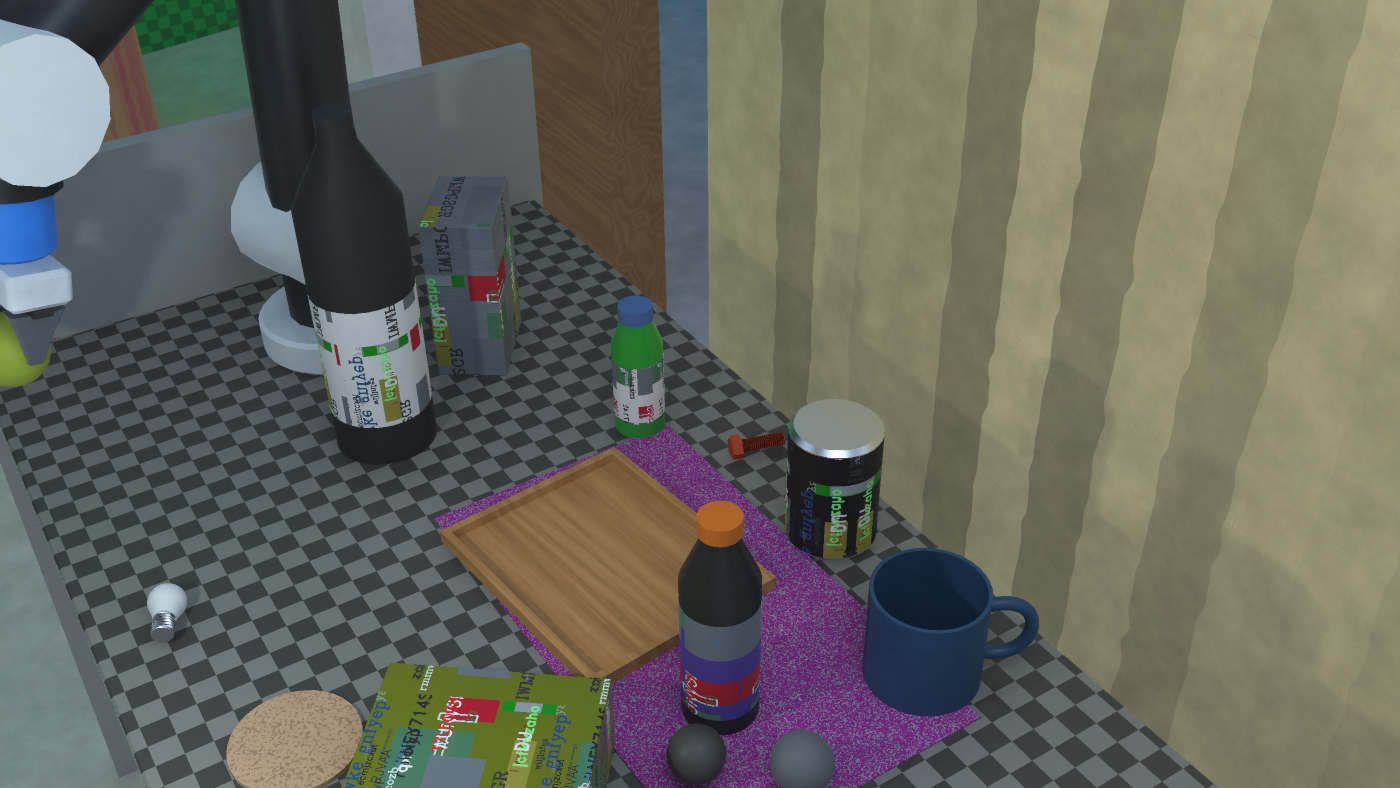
distance from the ball seen at 802,760 to the can seen at 833,478 is roughly 23.6 cm
Of the can and the ball seen at 802,760, the shallower in depth is the ball.
A grasp on the bottle seen at 363,296 requires a jaw opening of about 8.6 cm.
To grasp the can, the gripper must open about 7.2 cm.
The span of the can along its longest direction is 12.6 cm.
